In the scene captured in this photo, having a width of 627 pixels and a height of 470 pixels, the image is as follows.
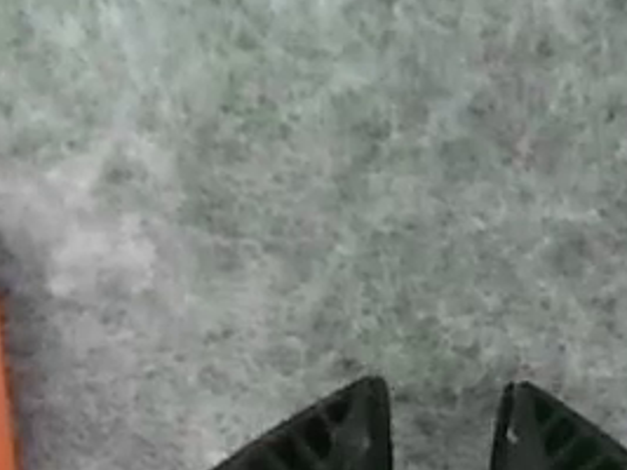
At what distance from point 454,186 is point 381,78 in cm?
1.4

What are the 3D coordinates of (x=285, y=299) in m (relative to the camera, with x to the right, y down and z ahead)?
(-0.003, 0.007, 0.122)

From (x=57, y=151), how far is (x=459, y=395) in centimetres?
5.2

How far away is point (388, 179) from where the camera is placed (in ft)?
0.39

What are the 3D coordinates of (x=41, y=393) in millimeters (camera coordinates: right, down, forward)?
(-31, 18, 128)

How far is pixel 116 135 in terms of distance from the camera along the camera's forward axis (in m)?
0.12

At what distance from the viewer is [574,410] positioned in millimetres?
121

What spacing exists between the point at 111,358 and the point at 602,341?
5.6 cm

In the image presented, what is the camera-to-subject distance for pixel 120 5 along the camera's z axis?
0.385 ft

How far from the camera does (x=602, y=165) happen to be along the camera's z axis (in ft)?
0.38

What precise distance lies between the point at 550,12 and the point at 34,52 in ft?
0.18

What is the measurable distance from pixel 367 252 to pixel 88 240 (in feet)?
0.10

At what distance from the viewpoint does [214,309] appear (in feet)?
0.41

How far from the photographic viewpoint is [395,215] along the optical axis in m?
0.12

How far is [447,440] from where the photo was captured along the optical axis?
0.12 metres

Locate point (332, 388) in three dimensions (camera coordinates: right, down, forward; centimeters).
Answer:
(0.2, 1.8, 12.4)

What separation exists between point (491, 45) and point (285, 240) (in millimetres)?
32

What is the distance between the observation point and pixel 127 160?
0.12m
